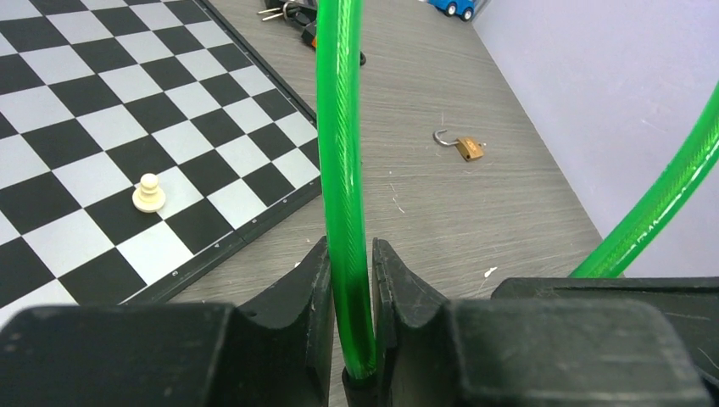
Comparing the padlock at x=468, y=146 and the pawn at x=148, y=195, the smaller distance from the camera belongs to the pawn.
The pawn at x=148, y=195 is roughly 2.1cm across.
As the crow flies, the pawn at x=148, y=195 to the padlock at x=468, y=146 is 40.4cm.
